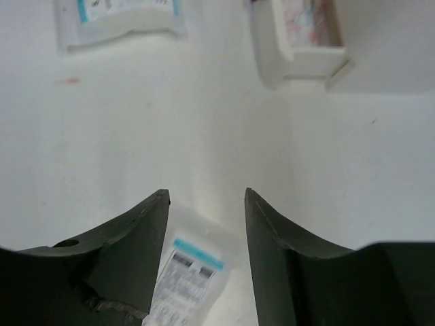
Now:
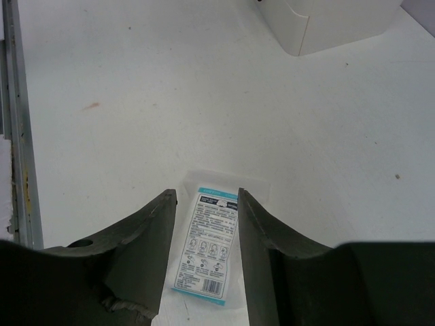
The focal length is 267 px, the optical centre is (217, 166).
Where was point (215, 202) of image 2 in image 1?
[189, 264]
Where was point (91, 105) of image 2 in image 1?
[69, 79]
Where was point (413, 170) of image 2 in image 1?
hidden
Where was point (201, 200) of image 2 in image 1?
[174, 257]
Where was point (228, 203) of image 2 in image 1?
[202, 268]
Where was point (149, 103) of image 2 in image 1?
[142, 100]
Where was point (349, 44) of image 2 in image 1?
[385, 94]
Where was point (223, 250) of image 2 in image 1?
[184, 320]
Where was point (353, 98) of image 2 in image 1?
[367, 164]
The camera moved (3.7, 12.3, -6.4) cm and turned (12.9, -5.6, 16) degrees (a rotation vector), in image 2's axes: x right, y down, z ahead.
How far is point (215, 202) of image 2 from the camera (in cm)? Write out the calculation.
Same point in image 1: (189, 264)
Lens distortion: small
With the camera's turn undone = (189, 264) rotated by (-12.9, 5.6, -16) degrees = (254, 340)
Shift in y = 340 - 202 = 138 px
Pixels from centre = 340 - 166 = 174 px
Depth = (focal length × move down - pixels from centre × move ahead) / shift = (267 × 12.3 - 174 × (-6.4)) / 138 = (3284.1 - (-1113.6)) / 138 = 4397.7 / 138 = 31.9 cm
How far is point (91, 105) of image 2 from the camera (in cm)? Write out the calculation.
Same point in image 1: (69, 79)
Lens distortion: small
With the camera's turn undone = (69, 79) rotated by (-12.9, 5.6, -16) degrees = (96, 180)
Shift in y = 180 - 105 = 75 px
Pixels from centre = 180 - 166 = 14 px
Depth = (focal length × move down - pixels from centre × move ahead) / shift = (267 × 12.3 - 14 × (-6.4)) / 75 = (3284.1 - (-89.6)) / 75 = 3373.7 / 75 = 45.0 cm
